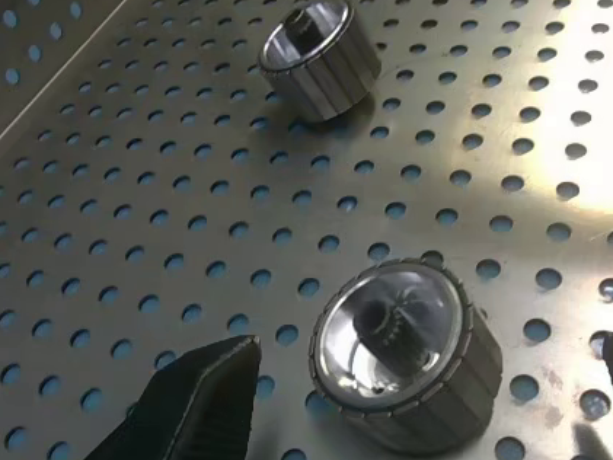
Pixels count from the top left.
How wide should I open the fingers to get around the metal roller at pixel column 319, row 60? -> 3.5 centimetres.
